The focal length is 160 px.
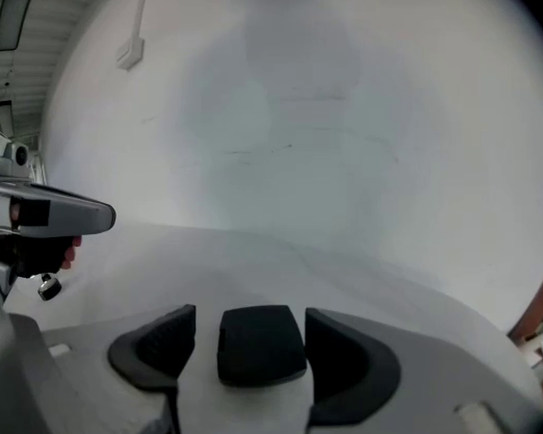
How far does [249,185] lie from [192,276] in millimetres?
202

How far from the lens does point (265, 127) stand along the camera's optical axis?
275 mm

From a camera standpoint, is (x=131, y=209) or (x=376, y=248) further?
(x=131, y=209)

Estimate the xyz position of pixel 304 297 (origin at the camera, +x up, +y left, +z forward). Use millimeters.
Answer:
(-99, -43, 182)

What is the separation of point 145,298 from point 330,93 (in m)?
0.429

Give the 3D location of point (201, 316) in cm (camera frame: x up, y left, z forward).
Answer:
(-11.1, 7.6, 14.3)

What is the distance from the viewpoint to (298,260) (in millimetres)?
259

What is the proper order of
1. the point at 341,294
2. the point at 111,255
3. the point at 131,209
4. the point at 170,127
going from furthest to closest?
the point at 131,209 > the point at 170,127 > the point at 111,255 > the point at 341,294

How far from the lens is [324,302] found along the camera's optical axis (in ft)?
0.566

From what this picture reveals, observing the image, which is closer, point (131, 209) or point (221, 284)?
point (221, 284)

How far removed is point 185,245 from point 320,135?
33.7cm

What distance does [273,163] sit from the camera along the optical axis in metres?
0.293

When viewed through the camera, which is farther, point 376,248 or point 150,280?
point 376,248

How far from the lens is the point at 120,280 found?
17.5 cm

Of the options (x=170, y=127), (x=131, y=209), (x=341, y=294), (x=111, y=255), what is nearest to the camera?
(x=341, y=294)

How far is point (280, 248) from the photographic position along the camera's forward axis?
298mm

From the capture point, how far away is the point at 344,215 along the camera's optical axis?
0.952 ft

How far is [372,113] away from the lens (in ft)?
0.744

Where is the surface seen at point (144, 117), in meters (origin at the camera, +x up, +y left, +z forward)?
(0.292, 0.343, 0.316)

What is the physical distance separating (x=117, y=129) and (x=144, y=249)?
45.3cm

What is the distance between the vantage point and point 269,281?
20.9cm

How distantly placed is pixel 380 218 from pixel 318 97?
241 millimetres

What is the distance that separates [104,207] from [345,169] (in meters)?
0.332
